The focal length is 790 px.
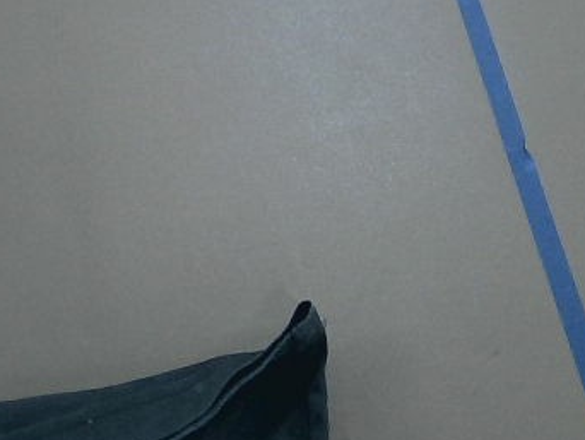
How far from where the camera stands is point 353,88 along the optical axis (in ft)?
1.158

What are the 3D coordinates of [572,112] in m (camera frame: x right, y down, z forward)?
(0.119, -0.046, 0.349)

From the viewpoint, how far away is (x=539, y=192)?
1.104ft

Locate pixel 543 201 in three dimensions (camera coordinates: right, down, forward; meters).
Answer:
(0.103, -0.008, 0.335)

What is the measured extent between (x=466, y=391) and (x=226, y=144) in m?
0.141

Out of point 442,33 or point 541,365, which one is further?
point 442,33

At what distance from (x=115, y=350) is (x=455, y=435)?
0.136m

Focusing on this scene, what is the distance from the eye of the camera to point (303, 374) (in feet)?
1.012

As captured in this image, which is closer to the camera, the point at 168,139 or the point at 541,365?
the point at 541,365

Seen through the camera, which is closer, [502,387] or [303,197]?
[502,387]

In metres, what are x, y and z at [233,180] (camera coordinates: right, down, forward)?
(-0.025, -0.017, 0.338)

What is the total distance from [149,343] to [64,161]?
9.0 centimetres

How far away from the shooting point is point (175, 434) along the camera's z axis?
29.5cm

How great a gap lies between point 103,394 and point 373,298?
114 millimetres

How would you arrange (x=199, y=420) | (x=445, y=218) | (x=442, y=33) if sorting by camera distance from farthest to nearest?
1. (x=442, y=33)
2. (x=445, y=218)
3. (x=199, y=420)

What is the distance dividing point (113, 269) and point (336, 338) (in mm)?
96

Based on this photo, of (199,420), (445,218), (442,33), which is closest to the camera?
(199,420)

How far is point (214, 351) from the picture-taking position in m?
0.314

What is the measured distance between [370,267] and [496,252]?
5.1 centimetres

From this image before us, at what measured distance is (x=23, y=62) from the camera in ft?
1.168

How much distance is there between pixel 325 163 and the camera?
0.341m

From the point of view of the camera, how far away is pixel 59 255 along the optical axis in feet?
1.070

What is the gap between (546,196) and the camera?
33.6cm
